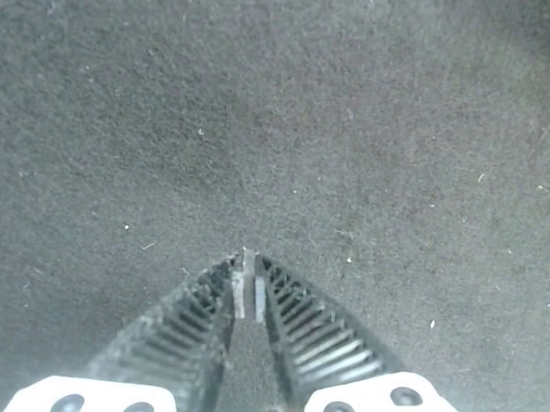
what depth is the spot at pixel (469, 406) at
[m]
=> 0.174 metres
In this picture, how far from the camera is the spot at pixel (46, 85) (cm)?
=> 13.8 centimetres
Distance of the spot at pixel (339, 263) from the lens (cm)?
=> 15.7 centimetres
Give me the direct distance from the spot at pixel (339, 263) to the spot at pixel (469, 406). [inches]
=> 3.2 inches
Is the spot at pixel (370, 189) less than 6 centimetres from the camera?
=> No
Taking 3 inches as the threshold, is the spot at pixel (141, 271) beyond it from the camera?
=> Yes
